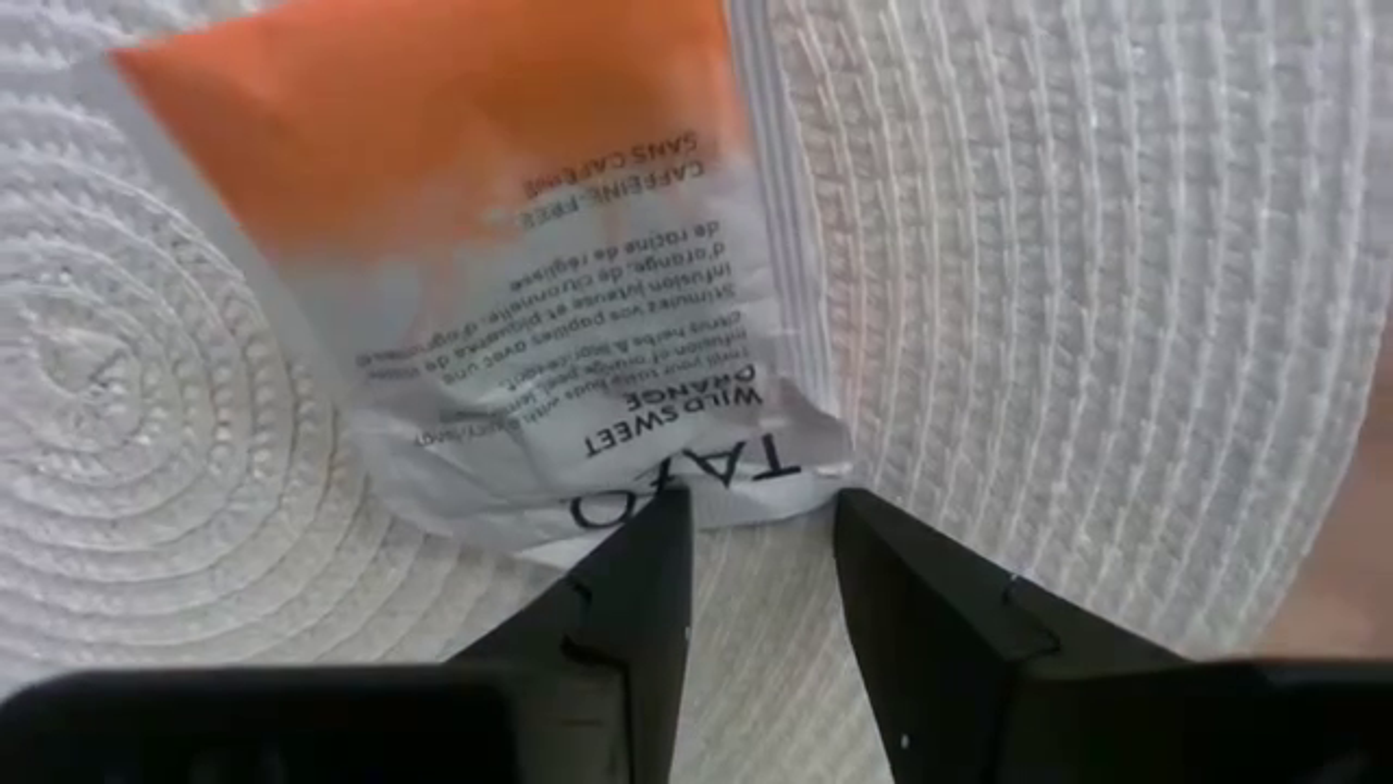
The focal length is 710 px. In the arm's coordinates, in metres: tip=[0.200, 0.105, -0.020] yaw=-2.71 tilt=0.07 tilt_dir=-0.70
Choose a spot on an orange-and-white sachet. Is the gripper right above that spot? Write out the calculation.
Orange-and-white sachet: pixel (523, 260)
Spot straight below the gripper: (778, 510)
Offset right in the picture ≈ -0.036 m
Offset up in the picture ≈ 0.039 m
Picture right, in the arm's axes = (cos(yaw), sin(yaw)) = (cos(-2.71), sin(-2.71)) = (-0.908, -0.418)
Picture up, in the arm's axes = (-sin(yaw), cos(yaw)) = (0.418, -0.908)
Move = offset right × picture right + offset up × picture up = -0.036 × (-0.908, -0.418) + 0.039 × (0.418, -0.908) = (0.049, -0.020) m
New position = tip + move = (0.200, 0.105) + (0.049, -0.020) = (0.249, 0.085) m
Length of the move = √(0.049² + (-0.020)²) = 0.053 m
Lined up (within 0.02 m)? 0.053 ≥ 0.02, so no
